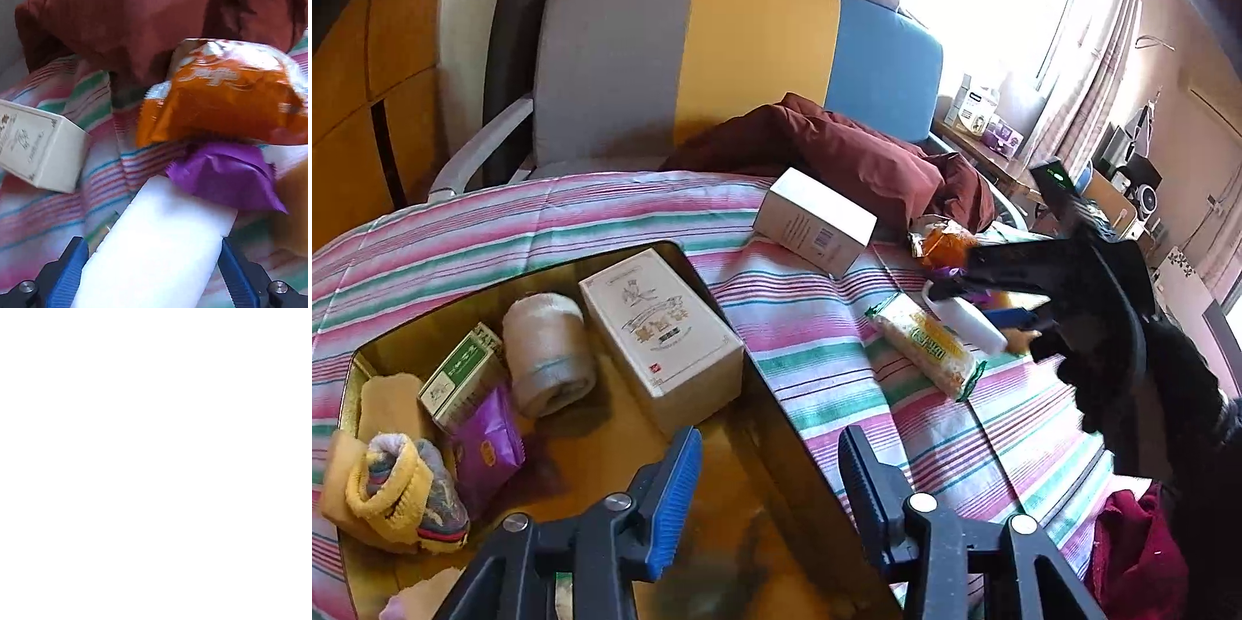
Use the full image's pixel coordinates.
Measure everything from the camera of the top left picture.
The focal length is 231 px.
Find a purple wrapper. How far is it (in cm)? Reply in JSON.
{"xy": [225, 179], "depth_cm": 11.8}
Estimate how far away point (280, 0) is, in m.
0.145
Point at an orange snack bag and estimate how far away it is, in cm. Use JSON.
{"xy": [225, 103], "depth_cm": 12.0}
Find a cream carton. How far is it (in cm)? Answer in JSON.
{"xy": [33, 145], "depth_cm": 15.0}
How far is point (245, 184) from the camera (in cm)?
11.4
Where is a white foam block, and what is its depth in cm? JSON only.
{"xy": [154, 269], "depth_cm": 10.6}
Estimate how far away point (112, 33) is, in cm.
15.8
